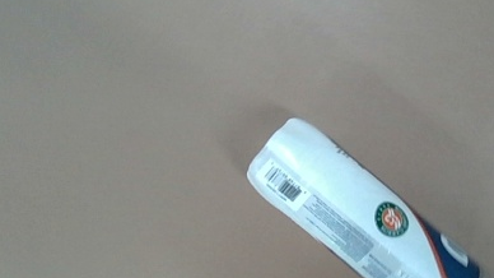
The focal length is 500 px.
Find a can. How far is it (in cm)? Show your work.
Location: (303, 172)
Edge pixels: (341, 258), (395, 193)
Size in pixels = √((395 - 341)² + (258 - 193)²) = 85 px
Physical size ≈ 7.0 cm
Distance = focal length × physical size / size in pixels = 500 × 7.0 / 85 = 41.2 cm
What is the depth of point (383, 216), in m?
0.403
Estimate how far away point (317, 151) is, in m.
0.403
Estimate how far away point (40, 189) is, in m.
0.501
